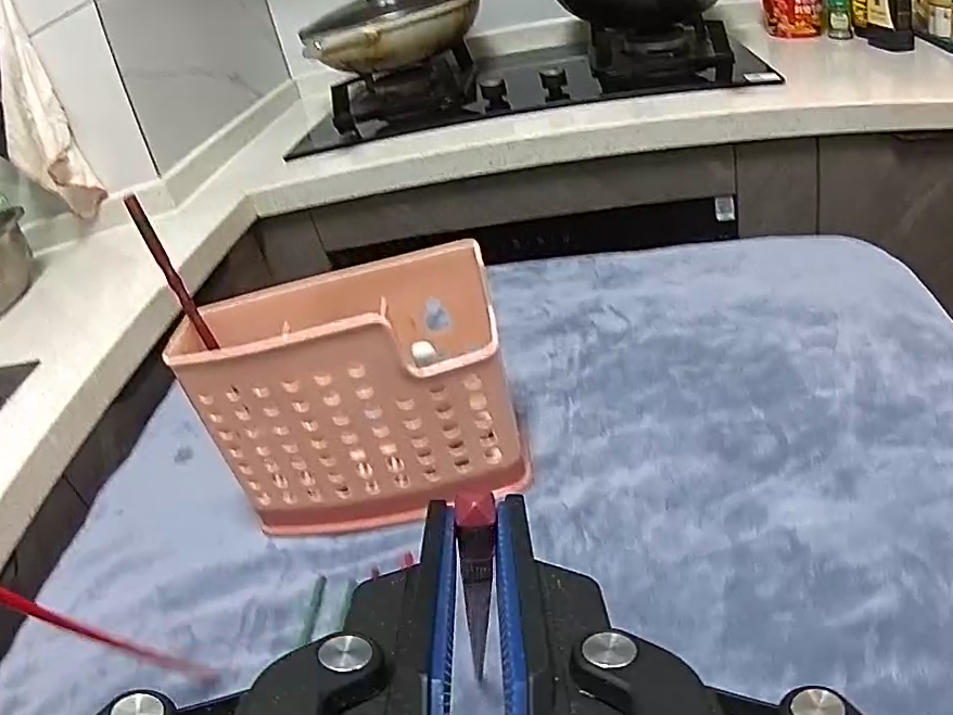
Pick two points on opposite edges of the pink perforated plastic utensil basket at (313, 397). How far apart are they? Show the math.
True span ≈ 16.2 cm
Edges: (314, 277), (376, 525)
Span in pixels = √((376 - 314)² + (525 - 277)²) = 256 px
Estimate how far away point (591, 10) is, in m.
0.966
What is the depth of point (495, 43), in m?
1.290
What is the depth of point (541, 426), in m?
0.458
